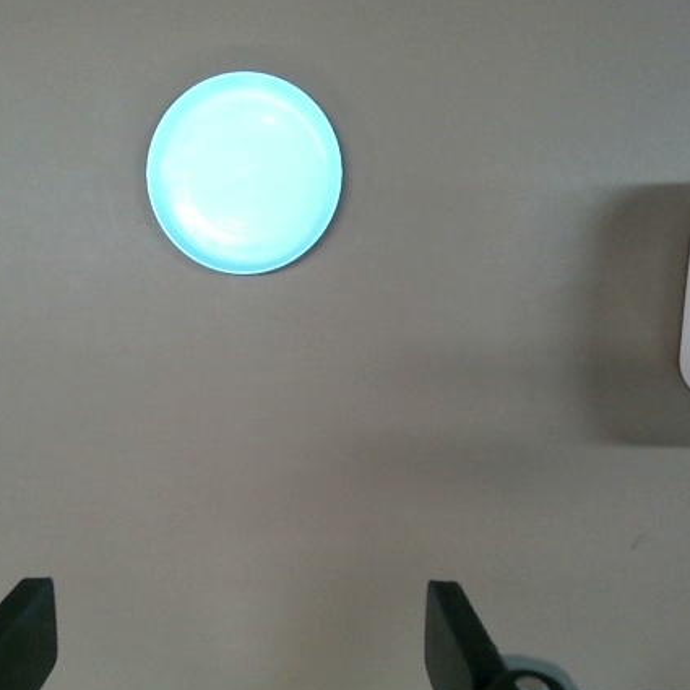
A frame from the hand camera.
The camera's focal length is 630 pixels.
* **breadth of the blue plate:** 186mm
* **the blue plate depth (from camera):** 602mm
